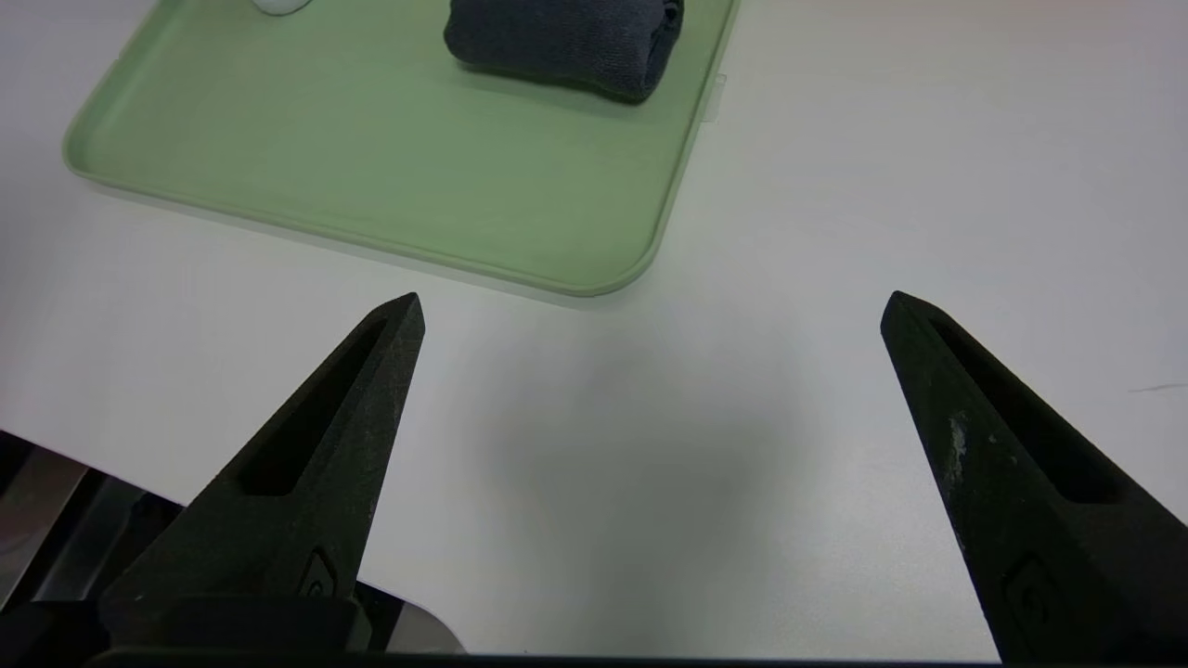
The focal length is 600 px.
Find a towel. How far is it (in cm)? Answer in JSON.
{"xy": [596, 43], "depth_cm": 27.9}
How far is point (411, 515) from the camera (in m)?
0.256
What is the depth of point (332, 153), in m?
0.335
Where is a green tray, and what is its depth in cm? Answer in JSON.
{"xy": [307, 122], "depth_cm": 34.7}
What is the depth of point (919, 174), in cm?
27.0
